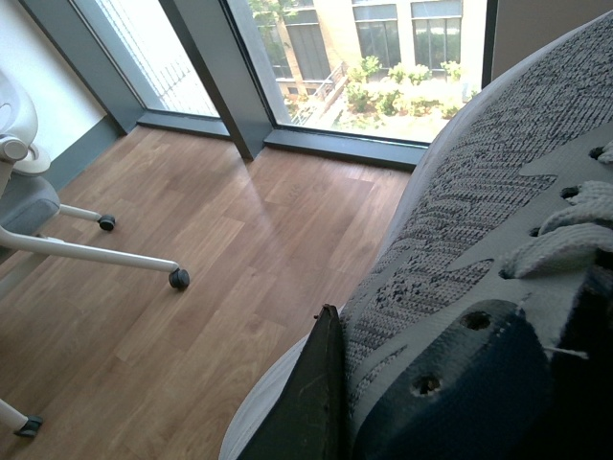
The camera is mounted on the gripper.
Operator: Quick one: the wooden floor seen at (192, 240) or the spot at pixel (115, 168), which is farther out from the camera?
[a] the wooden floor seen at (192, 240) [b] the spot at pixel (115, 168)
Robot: [b] the spot at pixel (115, 168)
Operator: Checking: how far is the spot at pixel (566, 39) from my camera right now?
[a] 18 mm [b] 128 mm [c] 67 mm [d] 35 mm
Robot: [b] 128 mm
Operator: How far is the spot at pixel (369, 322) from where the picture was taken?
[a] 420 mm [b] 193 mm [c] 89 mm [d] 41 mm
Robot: [c] 89 mm
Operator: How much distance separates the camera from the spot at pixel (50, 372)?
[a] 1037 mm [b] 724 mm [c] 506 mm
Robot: [a] 1037 mm
